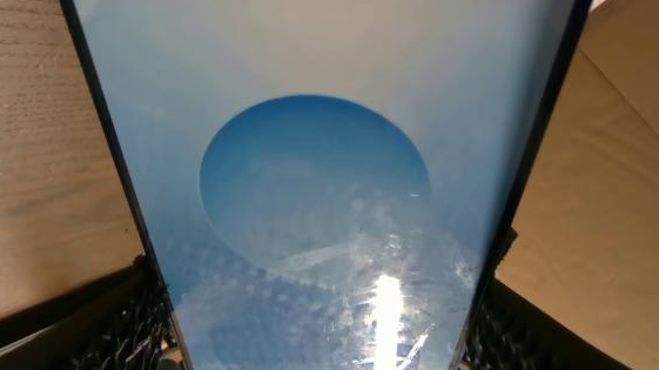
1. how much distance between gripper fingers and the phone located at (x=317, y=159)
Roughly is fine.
4 centimetres
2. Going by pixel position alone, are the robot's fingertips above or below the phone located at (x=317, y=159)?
below
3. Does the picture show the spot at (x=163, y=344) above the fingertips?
no
